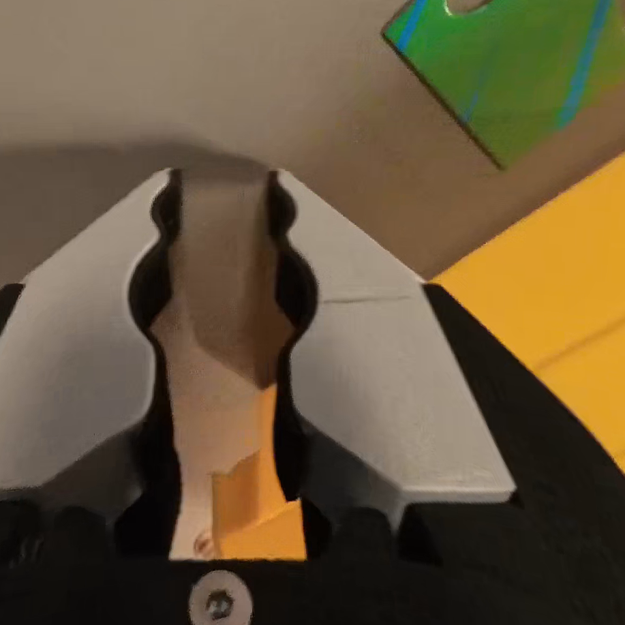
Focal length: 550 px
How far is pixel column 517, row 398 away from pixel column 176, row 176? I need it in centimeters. 8.2 cm.
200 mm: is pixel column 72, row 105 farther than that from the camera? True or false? False.
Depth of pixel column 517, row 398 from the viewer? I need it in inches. 3.3 in.
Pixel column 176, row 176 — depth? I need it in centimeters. 12.1 cm.
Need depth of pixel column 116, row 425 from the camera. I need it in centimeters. 7.1 cm.
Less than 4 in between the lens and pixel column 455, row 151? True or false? False.
